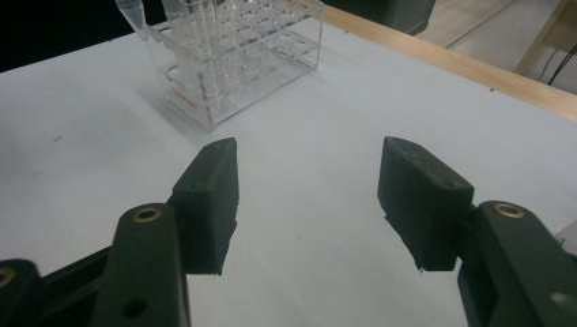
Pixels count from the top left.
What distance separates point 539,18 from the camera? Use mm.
Depth: 2170 mm.

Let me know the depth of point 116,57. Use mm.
It's 356 mm away.

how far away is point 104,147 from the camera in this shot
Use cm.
25.6 cm, roughly.

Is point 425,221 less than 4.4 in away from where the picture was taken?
yes

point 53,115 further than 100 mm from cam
yes

